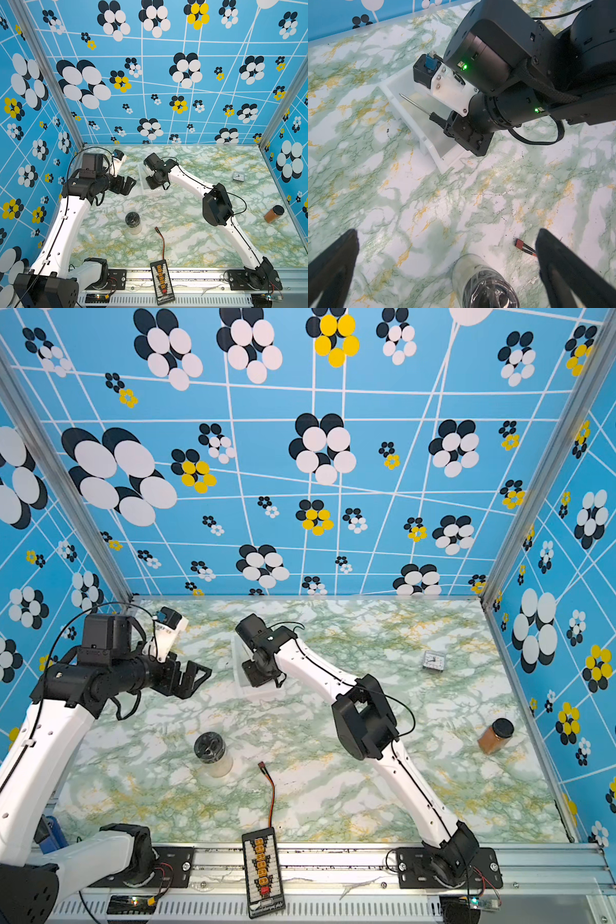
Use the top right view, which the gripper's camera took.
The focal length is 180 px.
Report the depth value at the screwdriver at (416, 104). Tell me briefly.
Roughly 39.4 cm.

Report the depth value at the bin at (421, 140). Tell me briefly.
Roughly 29.4 cm.

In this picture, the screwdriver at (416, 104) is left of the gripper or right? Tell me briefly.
Left, I think.

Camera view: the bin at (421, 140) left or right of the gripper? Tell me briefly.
left

